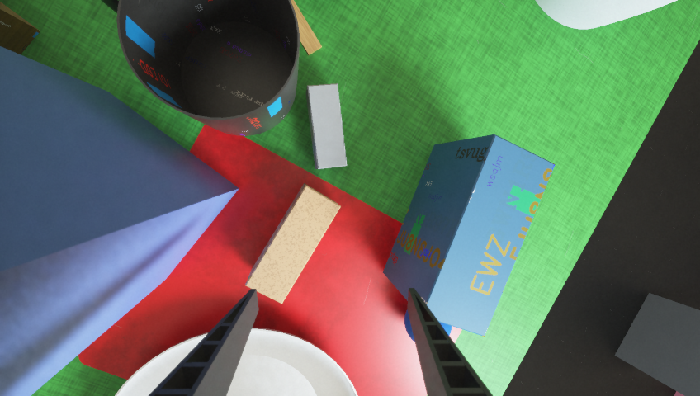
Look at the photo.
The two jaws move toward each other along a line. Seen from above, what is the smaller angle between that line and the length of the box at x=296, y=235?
about 58°

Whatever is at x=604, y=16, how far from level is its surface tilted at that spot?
about 84°

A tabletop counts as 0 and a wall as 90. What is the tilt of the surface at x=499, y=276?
about 0°

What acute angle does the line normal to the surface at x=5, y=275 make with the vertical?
about 90°

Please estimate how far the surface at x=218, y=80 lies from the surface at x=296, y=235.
about 13.0 cm

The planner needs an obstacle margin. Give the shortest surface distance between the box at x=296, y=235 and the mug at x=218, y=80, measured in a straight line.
about 4.9 cm

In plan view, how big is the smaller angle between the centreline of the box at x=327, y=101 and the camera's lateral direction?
about 83°

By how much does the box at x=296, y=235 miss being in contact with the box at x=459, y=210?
about 6.3 cm

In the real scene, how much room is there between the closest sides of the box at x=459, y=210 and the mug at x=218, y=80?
about 12.3 cm

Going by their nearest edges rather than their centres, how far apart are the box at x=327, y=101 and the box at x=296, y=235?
about 1.4 cm

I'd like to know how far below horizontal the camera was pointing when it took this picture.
about 78°

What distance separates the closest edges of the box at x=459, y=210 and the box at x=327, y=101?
about 6.8 cm

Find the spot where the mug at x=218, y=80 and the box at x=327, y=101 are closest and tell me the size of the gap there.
about 0.7 cm

